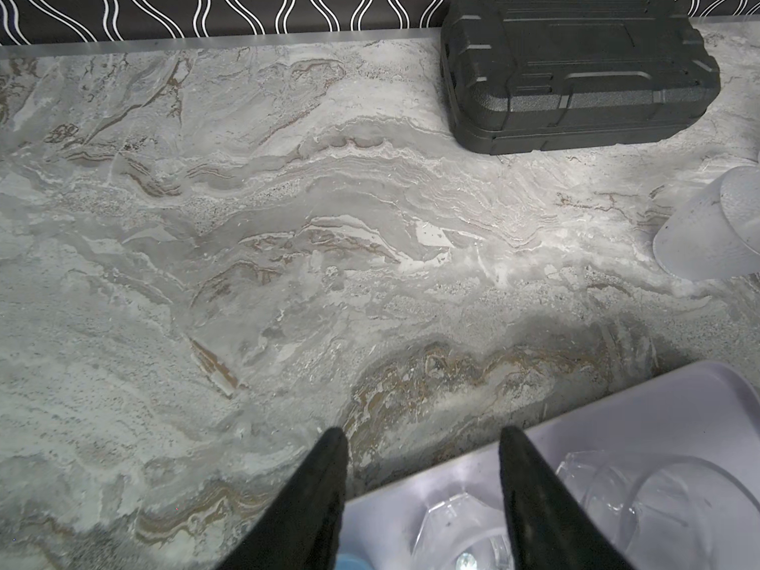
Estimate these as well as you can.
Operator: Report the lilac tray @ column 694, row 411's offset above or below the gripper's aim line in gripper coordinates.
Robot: down 5.1 inches
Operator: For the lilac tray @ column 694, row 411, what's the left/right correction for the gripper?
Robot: right 8.2 inches
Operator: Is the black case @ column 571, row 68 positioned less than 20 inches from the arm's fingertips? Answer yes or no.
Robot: yes
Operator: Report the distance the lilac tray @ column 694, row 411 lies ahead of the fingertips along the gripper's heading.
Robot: 4.7 inches
